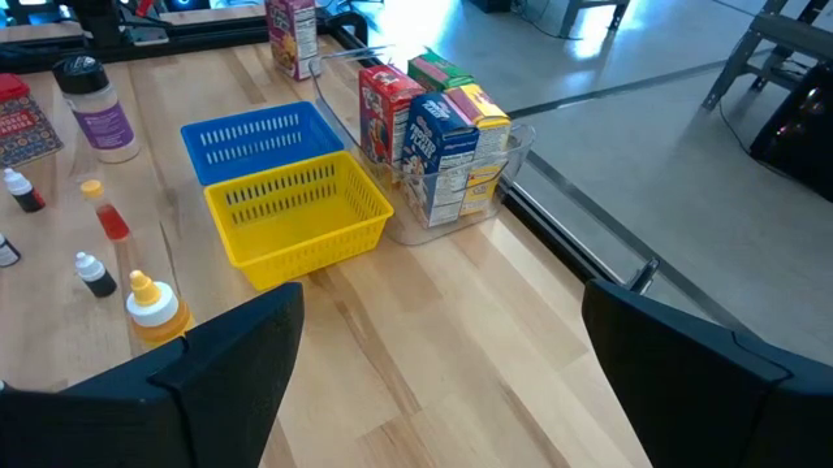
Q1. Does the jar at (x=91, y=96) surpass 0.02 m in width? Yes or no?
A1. yes

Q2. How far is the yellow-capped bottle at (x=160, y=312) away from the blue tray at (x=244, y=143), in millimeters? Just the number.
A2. 290

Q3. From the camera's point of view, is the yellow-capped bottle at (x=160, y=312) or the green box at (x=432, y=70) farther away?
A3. green box

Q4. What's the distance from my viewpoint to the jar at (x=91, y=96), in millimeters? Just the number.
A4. 446

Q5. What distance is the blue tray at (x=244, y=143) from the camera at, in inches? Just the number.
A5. 20.1

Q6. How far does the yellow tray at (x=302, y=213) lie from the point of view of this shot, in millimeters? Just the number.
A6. 468

